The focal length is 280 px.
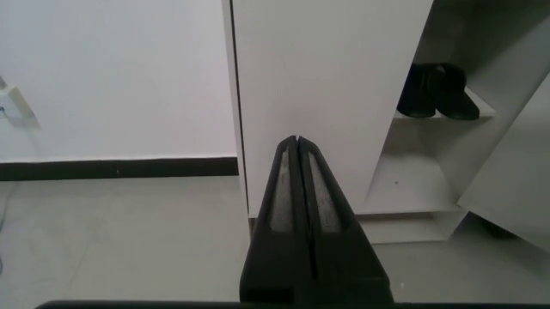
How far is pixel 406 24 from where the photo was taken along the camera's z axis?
384 mm

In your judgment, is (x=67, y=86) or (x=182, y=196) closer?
(x=67, y=86)

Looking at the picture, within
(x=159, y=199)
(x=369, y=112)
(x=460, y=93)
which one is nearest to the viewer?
(x=369, y=112)

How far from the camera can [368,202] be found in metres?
0.695

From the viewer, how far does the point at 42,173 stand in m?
0.906

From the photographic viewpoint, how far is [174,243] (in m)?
0.777

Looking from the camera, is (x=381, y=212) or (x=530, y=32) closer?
(x=530, y=32)

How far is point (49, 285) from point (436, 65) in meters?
1.077

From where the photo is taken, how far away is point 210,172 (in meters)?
0.928

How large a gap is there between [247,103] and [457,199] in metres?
0.589

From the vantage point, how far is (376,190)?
724 mm

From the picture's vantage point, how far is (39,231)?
0.805m

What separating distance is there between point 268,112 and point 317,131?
9.5cm

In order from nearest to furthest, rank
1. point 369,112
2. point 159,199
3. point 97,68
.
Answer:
point 369,112
point 97,68
point 159,199

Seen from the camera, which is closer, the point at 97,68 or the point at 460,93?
the point at 460,93

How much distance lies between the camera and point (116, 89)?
0.741 metres

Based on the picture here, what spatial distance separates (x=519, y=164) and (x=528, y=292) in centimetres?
39.4

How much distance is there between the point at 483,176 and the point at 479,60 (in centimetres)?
26.0

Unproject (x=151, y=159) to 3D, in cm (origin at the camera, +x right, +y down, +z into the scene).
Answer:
(-38.7, 0.3, 89.2)

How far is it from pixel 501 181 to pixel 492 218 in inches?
3.93

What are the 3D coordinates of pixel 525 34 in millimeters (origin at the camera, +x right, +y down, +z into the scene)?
(461, -227, 517)

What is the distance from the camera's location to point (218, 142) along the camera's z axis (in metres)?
0.868

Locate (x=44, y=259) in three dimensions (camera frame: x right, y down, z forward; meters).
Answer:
(-0.610, 0.269, 0.746)
